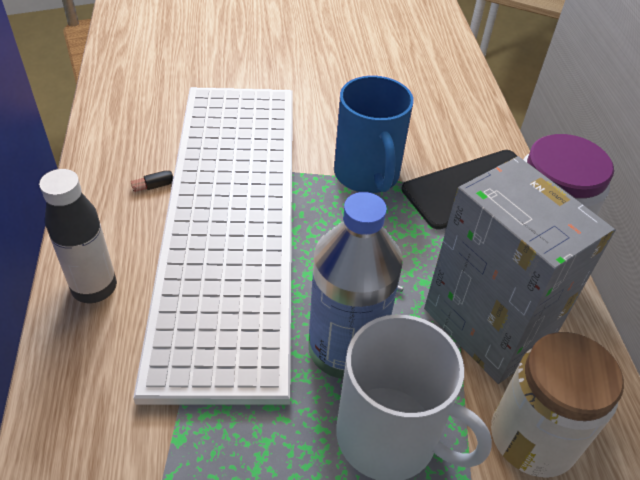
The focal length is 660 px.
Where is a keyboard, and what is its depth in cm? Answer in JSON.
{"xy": [225, 257], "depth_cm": 65.3}
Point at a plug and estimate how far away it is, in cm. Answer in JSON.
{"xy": [153, 181], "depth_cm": 72.5}
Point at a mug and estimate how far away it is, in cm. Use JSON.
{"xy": [405, 383], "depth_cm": 56.3}
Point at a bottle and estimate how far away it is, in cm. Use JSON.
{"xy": [77, 237], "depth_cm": 56.2}
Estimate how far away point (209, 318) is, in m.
0.600
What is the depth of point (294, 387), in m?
0.577
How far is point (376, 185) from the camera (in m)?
0.717
